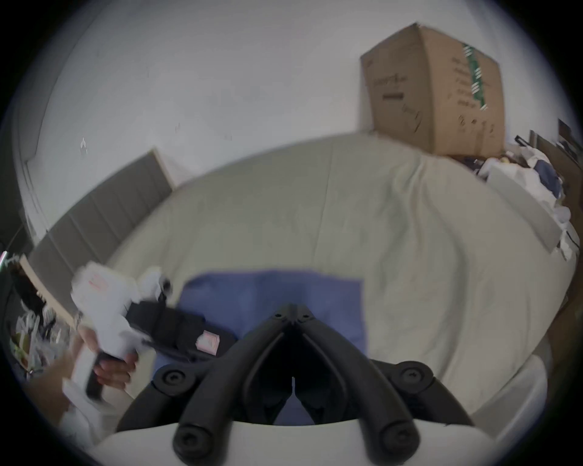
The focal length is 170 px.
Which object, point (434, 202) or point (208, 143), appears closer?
point (434, 202)

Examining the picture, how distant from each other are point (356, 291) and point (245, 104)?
44.08 inches

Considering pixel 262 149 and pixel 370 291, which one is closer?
pixel 370 291

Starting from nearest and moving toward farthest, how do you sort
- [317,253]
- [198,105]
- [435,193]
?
[317,253] → [435,193] → [198,105]

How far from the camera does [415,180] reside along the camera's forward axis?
0.330 metres

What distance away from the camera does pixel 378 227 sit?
254 millimetres

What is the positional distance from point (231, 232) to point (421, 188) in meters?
0.426

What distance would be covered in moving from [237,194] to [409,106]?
74.1 centimetres

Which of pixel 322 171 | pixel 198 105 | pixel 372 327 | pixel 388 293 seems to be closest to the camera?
pixel 372 327

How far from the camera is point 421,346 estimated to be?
11.5 centimetres

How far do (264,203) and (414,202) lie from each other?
1.106 feet

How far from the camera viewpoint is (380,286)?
182 millimetres

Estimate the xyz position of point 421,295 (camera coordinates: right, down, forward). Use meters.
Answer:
(0.150, 0.072, 0.154)

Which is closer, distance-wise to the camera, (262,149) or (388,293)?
(388,293)

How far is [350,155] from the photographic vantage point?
550mm

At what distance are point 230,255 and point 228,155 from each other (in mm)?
976

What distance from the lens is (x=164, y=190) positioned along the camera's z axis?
103.6 centimetres

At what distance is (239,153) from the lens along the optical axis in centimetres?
103.1

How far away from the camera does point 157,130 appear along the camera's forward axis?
0.858 m

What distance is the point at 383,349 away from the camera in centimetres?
12.9

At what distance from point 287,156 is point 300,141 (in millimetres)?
327

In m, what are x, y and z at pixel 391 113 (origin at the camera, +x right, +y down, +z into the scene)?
(0.481, -0.577, 0.605)

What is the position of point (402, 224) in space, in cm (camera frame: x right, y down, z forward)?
(17.9, -1.4, 24.2)
